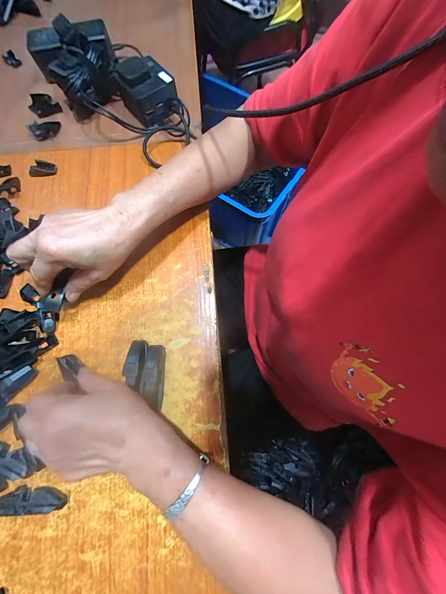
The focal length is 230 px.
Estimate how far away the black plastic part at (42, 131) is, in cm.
37.9
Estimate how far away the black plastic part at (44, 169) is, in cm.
36.1
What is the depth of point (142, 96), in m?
0.339
